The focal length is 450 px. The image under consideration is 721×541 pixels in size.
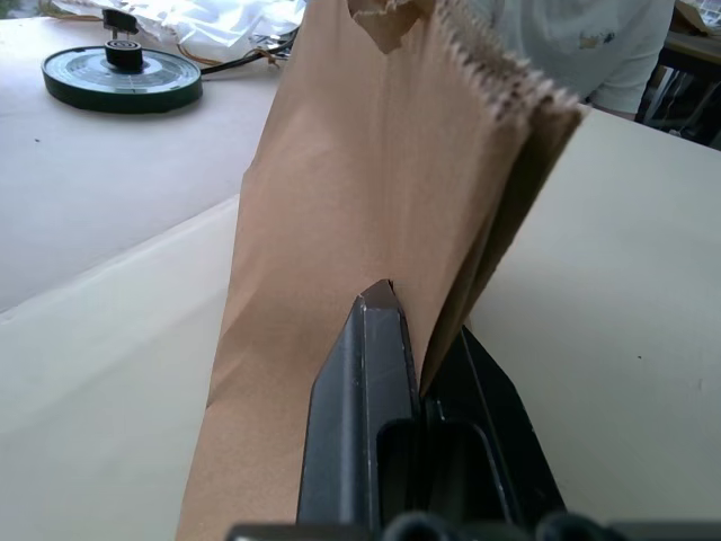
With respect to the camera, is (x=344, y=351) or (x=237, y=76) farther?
(x=237, y=76)

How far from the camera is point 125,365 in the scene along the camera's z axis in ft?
0.538

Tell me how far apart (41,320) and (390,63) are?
0.168 metres

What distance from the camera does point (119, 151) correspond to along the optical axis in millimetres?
286

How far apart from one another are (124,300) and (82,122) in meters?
0.194

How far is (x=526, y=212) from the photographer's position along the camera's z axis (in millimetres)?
66

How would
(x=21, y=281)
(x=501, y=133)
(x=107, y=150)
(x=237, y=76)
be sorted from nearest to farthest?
(x=501, y=133), (x=21, y=281), (x=107, y=150), (x=237, y=76)

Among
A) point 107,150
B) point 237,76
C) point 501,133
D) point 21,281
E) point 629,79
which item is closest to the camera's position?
point 501,133

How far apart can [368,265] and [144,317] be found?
0.122 metres

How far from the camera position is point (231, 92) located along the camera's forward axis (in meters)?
0.386

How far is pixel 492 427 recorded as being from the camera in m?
0.061

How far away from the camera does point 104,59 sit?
0.360 meters

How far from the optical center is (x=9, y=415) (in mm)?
145

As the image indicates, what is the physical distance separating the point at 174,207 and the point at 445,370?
0.720 feet

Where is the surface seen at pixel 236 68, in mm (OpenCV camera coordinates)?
(-124, -206, 437)

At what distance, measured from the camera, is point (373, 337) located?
70 mm

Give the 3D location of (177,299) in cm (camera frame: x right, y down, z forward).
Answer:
(-8.0, 1.1, 19.4)

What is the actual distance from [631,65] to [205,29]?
0.842 metres

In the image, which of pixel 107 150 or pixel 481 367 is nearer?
pixel 481 367

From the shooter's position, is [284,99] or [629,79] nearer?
[284,99]

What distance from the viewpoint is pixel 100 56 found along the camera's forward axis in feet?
1.190

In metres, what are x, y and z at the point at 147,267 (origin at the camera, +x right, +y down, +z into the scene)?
(-0.100, -0.003, 0.207)
